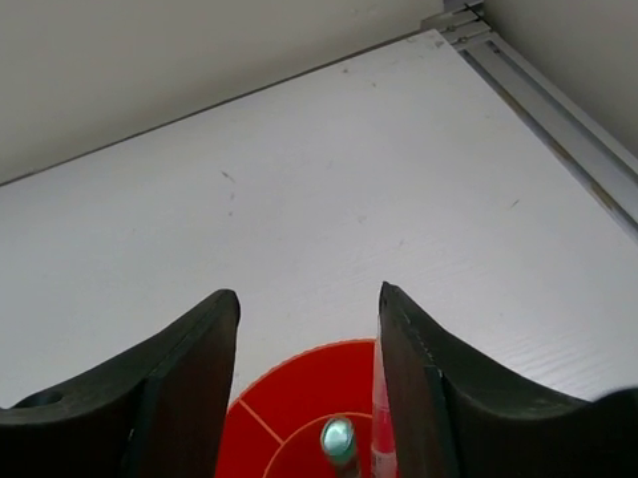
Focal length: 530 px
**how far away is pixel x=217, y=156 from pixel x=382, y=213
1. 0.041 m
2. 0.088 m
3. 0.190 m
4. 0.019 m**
3

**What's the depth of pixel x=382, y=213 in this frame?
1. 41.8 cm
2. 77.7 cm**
1

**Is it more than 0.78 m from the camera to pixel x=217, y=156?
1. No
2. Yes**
1

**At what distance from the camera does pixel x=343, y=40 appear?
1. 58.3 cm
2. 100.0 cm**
1

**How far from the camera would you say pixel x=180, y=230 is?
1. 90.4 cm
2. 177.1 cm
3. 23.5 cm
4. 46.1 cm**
4

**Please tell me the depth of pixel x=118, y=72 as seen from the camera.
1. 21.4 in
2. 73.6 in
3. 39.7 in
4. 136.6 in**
1

